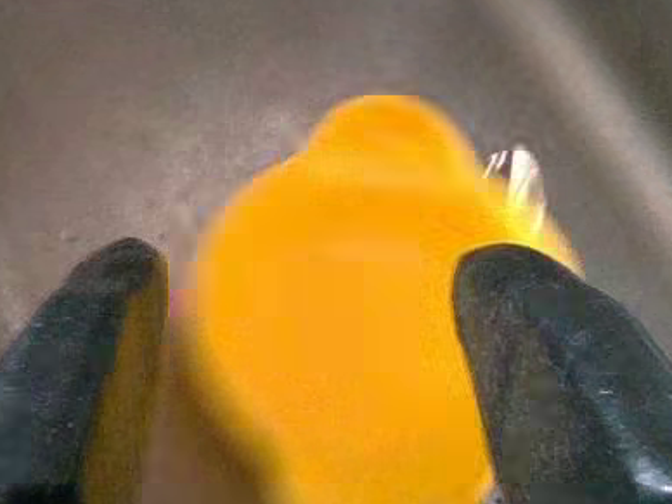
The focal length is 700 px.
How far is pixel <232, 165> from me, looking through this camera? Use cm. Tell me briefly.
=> Judging by eye, pixel <232, 165> is 26.4 cm from the camera.
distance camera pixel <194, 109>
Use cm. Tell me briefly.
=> The camera sees pixel <194, 109> at a depth of 26.8 cm.
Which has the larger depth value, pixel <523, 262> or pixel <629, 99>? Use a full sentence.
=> Given pixel <523, 262> and pixel <629, 99>, the farther one from the lens is pixel <629, 99>.
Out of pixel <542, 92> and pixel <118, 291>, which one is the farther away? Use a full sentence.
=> Comparing pixel <542, 92> with pixel <118, 291>, the object at greater depth is pixel <542, 92>.
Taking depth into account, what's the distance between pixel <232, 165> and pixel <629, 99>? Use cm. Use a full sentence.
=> Measured in 3D, the distance from pixel <232, 165> to pixel <629, 99> is 18.2 cm.
